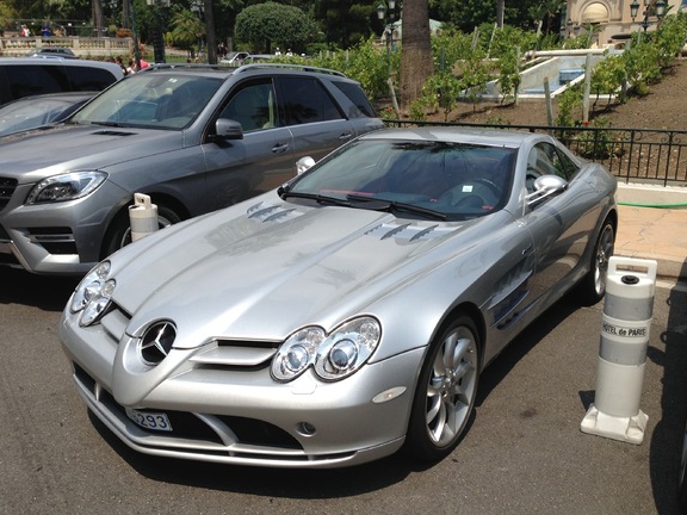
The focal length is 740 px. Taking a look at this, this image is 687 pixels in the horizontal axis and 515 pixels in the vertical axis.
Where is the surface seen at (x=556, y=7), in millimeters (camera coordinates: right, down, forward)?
(19700, -23121, 68843)

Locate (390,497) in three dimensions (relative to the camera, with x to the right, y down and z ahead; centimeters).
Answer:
(21, 105, 324)

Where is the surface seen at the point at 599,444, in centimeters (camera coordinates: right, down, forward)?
(128, 93, 372)

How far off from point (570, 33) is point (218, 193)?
48.2 meters

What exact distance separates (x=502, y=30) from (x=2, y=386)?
71.7 ft

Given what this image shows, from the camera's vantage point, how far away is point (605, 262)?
5992 mm

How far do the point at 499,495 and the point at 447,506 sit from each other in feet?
0.82

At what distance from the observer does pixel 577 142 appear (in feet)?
36.2

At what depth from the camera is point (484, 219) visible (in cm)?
427

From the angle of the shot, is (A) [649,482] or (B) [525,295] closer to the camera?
(A) [649,482]

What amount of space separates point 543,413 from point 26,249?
3809 millimetres

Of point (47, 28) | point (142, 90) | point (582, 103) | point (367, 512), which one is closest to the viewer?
point (367, 512)

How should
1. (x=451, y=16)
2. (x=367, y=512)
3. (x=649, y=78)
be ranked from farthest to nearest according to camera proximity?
(x=451, y=16) > (x=649, y=78) > (x=367, y=512)

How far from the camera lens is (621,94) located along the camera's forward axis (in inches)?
600

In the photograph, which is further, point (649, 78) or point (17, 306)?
point (649, 78)

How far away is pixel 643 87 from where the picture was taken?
1620cm

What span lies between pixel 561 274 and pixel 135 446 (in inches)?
118

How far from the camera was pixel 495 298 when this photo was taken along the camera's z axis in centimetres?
390

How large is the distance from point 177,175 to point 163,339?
3078 mm

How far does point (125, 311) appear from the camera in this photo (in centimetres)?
357

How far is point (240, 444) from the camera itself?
10.2 ft

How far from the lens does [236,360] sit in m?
3.08

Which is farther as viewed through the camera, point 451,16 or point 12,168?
point 451,16
